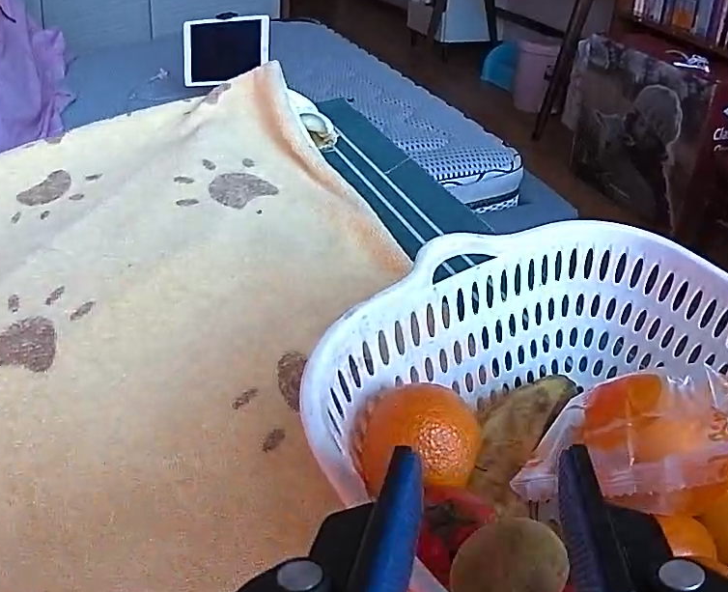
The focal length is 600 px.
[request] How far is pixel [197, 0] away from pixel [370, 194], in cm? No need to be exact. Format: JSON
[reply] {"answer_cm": 352}
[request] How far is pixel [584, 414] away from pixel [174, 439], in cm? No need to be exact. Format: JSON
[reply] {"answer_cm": 16}
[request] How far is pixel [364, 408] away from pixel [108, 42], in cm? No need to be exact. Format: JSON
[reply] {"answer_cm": 375}
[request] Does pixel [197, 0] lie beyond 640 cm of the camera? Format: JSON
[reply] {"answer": false}
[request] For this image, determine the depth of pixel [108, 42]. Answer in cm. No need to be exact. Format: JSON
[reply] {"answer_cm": 319}
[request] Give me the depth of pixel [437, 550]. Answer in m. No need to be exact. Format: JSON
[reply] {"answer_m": 0.14}
